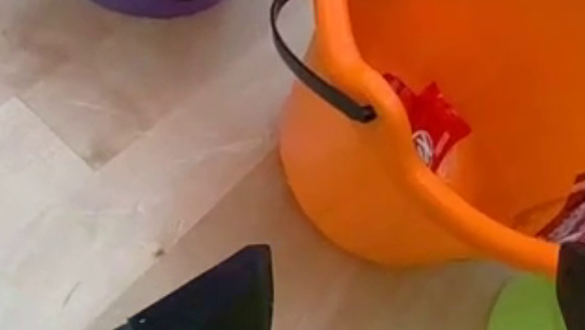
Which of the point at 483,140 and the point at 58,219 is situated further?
the point at 483,140

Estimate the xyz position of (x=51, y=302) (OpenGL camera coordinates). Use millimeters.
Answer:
(-97, -56, -254)

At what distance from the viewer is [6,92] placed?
0.28m

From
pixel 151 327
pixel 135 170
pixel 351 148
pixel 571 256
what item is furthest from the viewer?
pixel 135 170

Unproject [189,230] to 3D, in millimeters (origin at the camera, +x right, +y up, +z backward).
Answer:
(-46, -30, -282)

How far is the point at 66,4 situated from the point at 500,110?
8.81 inches

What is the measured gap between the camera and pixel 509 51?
0.30 meters

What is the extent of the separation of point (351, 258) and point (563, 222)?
10.6 centimetres

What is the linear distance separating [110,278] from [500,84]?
0.695ft

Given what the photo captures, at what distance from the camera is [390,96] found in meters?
0.17

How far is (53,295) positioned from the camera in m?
0.26

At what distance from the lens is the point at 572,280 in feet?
0.32

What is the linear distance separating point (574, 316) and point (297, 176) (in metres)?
0.19

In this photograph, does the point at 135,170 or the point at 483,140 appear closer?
the point at 135,170

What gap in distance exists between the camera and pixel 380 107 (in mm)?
165

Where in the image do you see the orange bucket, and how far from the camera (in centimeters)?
[502,77], 30.7 centimeters

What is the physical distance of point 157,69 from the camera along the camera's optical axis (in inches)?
11.97

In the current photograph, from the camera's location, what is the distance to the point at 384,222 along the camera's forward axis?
0.23 metres
